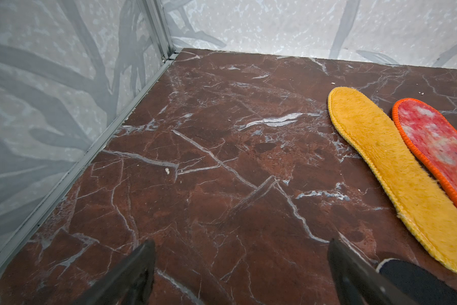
[request] Estimate the left/right move needed to align the gripper with the fuzzy yellow-orange foot-shaped insole seen at column 432, row 219. Measure in cm.
[reply] right by 17.5 cm
[request] How far past the fingertips, in the pointing direction, is the fuzzy yellow-orange foot-shaped insole seen at column 432, row 219? Measure in cm.
[reply] 5.1 cm
